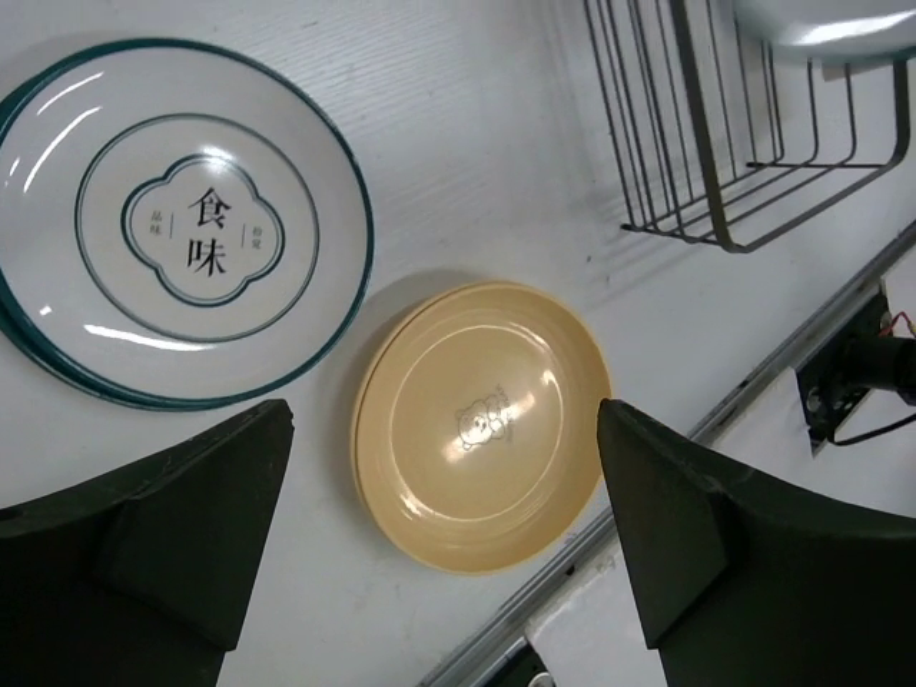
Robot, how far forward along the tool axis is the yellow plate at (480, 422) from your fingertips, in centimeters? 13 cm
How far laterally do the gripper fingers have to travel to be aligned with the yellow plate at (480, 422), in centimeters? 2 cm right
